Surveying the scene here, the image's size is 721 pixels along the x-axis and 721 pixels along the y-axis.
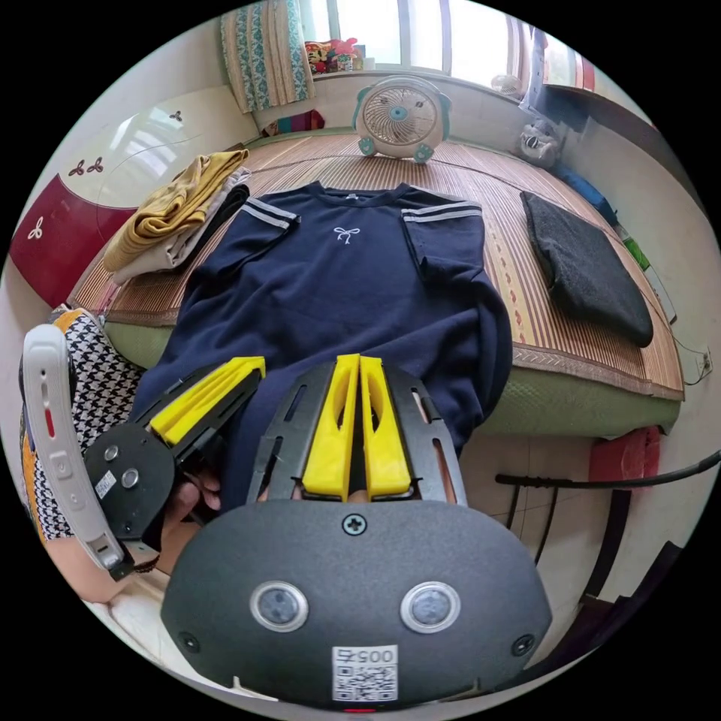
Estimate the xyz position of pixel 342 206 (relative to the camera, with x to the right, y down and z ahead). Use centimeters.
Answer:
(-4.3, -32.1, 35.5)

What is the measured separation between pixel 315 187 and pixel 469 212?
0.34 m

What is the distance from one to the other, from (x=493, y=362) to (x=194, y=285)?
18.36 inches

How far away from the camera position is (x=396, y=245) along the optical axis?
0.31 m

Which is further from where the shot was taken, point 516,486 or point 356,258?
point 516,486

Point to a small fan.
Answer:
[402, 116]

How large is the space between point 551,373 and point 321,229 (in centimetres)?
43.7

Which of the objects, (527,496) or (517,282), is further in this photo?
(527,496)

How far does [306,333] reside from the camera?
9.99 inches

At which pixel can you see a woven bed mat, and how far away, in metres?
[525,307], 0.254 metres

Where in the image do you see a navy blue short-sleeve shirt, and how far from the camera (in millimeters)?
(339, 292), 278 millimeters

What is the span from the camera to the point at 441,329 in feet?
0.73

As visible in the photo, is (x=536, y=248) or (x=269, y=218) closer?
(x=536, y=248)

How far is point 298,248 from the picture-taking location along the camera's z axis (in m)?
0.32

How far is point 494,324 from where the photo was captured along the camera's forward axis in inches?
8.76

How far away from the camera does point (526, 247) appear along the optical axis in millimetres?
303

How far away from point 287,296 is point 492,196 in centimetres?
58.5

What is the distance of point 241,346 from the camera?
243 millimetres

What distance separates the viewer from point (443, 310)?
0.826 ft

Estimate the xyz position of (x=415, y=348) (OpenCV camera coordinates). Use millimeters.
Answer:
(57, -18, 221)
